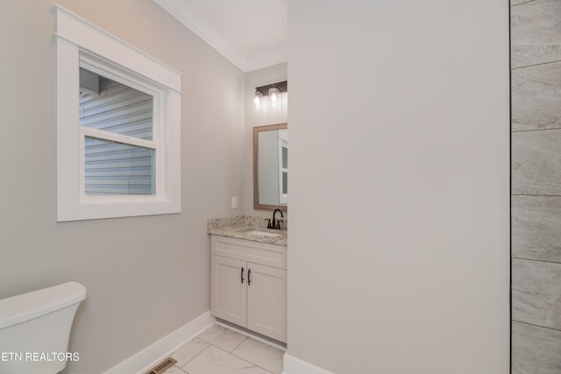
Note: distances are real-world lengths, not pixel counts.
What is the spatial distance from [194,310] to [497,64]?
2612 millimetres

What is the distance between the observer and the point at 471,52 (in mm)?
1105

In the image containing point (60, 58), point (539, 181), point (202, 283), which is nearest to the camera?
point (539, 181)

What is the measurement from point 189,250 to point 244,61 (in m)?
2.07

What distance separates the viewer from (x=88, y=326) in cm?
136

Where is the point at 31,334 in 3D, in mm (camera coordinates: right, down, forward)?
(-1061, 627, 981)

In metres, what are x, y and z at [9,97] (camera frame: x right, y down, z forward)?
(-1.28, -0.42, 1.08)

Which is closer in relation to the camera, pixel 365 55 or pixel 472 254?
pixel 472 254

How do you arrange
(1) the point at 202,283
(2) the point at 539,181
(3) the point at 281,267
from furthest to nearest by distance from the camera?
(1) the point at 202,283 → (3) the point at 281,267 → (2) the point at 539,181

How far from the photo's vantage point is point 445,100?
116cm

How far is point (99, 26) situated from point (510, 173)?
2.35 meters

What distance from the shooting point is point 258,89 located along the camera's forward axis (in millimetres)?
2494

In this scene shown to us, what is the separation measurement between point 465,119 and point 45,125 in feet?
6.95

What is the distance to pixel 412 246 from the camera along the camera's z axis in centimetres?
123

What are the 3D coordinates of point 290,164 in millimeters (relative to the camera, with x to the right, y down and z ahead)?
(69, -157, 1586)

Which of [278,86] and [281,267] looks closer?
[281,267]

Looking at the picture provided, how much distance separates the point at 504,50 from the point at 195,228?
228 cm

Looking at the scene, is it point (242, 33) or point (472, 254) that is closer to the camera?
point (472, 254)

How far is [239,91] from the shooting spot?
8.49 ft

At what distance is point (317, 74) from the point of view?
1.49 metres

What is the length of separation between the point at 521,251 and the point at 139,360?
2325mm

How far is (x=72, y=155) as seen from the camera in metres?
1.28

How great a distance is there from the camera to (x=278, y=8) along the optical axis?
1887 mm
